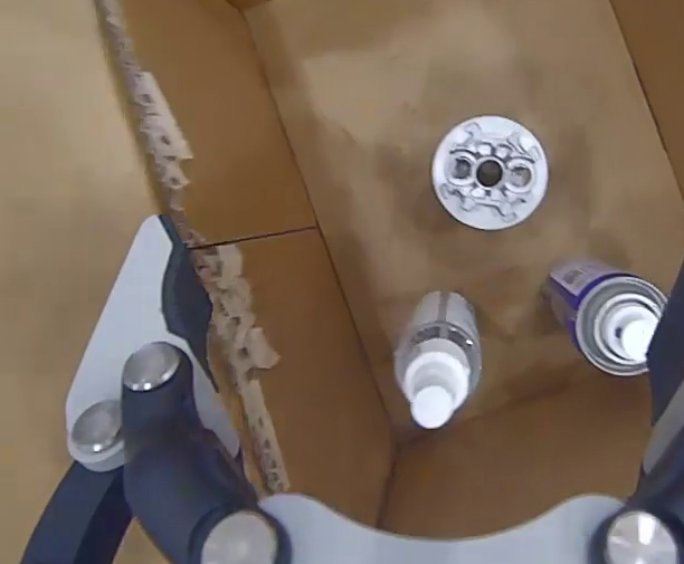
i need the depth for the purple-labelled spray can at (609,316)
Approximately 220 millimeters.
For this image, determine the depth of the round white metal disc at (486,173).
Estimated at 273 millimeters.
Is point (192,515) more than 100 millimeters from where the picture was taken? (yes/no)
No.
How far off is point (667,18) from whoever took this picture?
226 millimeters, roughly.
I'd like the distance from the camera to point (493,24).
Roughly 294 millimeters.
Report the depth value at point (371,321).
343 millimeters from the camera.
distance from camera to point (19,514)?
213 millimeters.
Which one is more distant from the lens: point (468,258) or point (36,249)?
Point (468,258), I'd say.
